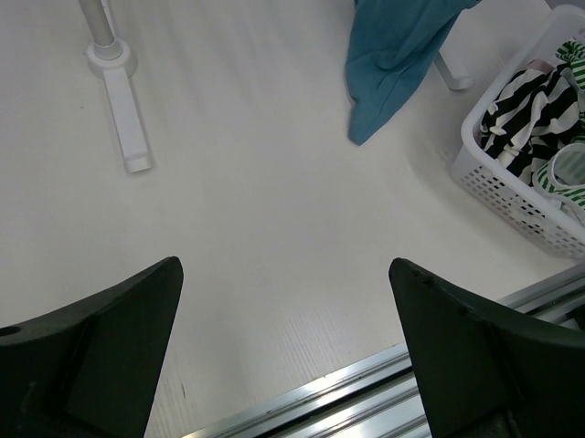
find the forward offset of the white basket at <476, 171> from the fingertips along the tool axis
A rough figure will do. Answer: 10 inches
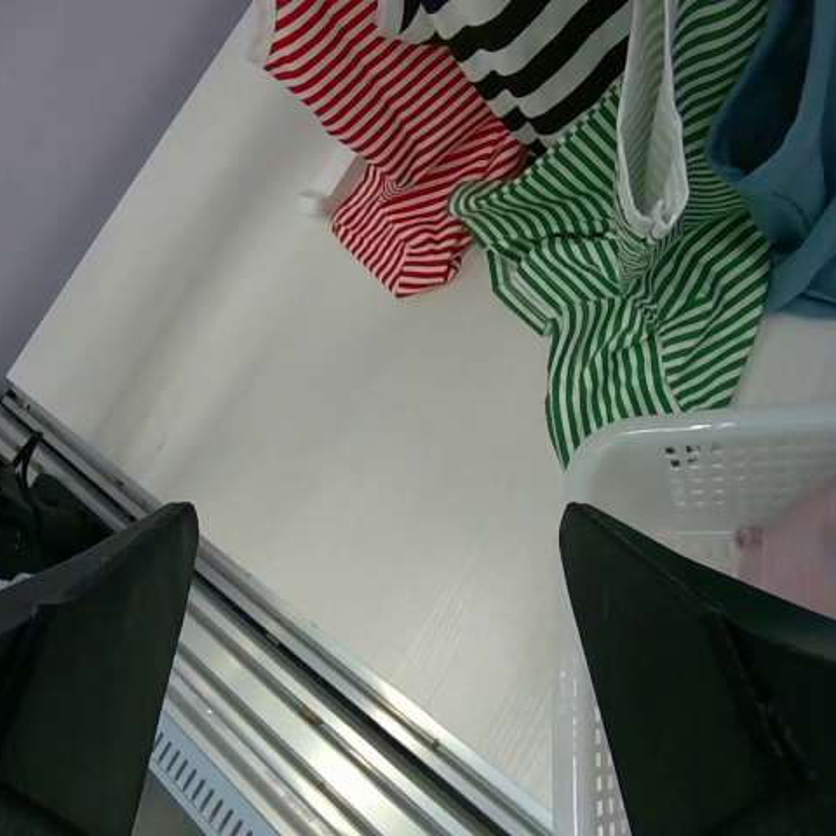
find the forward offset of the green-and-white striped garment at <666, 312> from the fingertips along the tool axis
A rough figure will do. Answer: 10 inches
